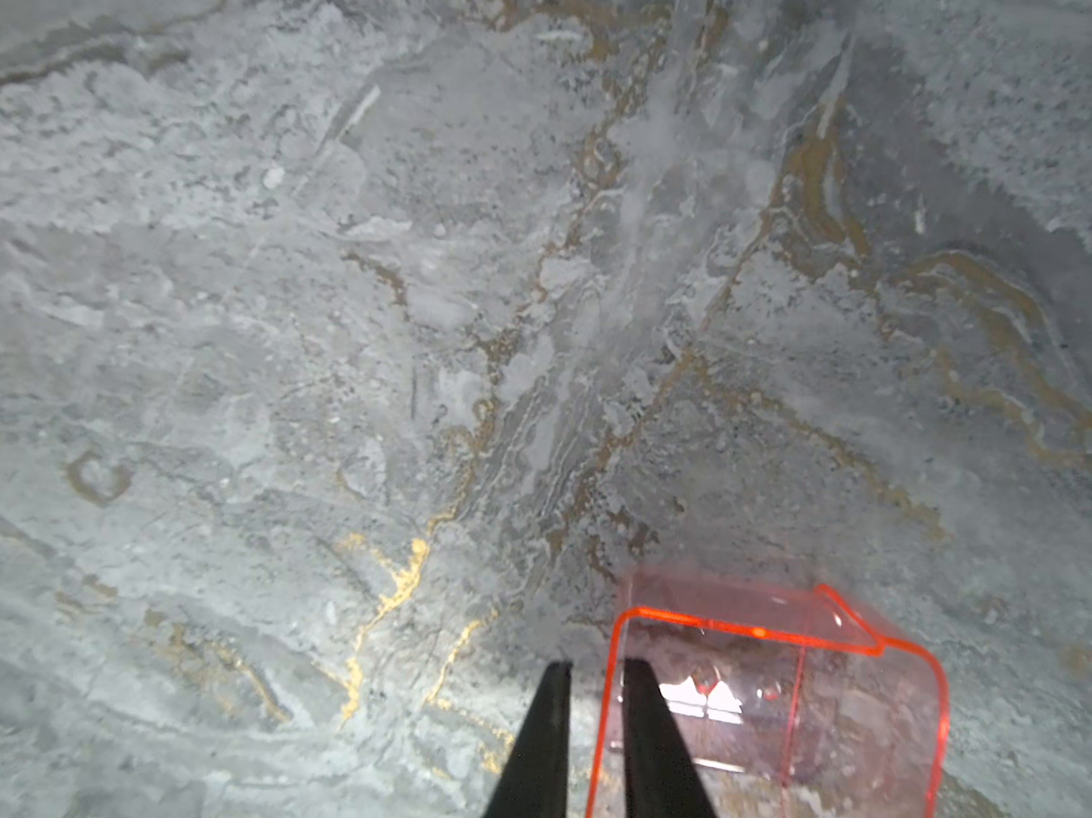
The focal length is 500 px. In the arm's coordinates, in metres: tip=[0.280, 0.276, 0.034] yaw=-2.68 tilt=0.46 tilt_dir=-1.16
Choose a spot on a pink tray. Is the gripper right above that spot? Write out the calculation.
Pink tray: pixel (775, 711)
Spot straight below the gripper: (603, 634)
Error right in the image ≈ 0.043 m
Error up in the image ≈ -0.018 m
Image right, in the arm's axes = (cos(yaw), sin(yaw)) = (cos(-2.68), sin(-2.68)) = (-0.895, -0.445)
Image up, in the arm's axes = (-sin(yaw), cos(yaw)) = (0.445, -0.895)
Move = error right × image right + error up × image up = 0.043 × (-0.895, -0.445) + (-0.018) × (0.445, -0.895) = (-0.046, -0.003) m
New position = tip + move = (0.280, 0.276) + (-0.046, -0.003) = (0.234, 0.273) m
Distance to move = √((-0.046)² + (-0.003)²) = 0.046 m
Lined up (within 0.02 m)? 0.046 ≥ 0.02, so no
